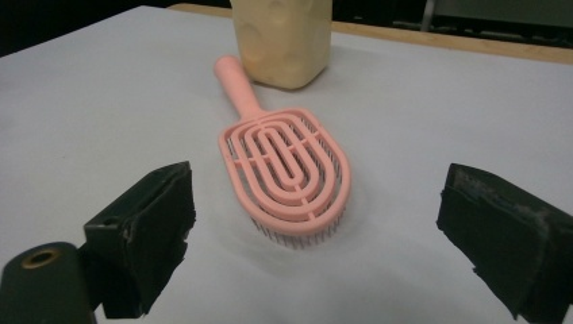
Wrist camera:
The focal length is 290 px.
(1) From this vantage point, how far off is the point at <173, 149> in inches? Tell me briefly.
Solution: About 10.3 inches.
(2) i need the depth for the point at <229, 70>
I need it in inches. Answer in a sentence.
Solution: That's 11.6 inches.
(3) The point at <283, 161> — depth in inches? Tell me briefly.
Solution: Approximately 8.0 inches.
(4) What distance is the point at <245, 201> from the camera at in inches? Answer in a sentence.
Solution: The point at <245, 201> sits about 6.8 inches away.
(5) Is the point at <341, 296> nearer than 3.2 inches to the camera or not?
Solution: nope
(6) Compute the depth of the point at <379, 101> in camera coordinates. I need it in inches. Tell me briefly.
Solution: Roughly 11.5 inches from the viewpoint.
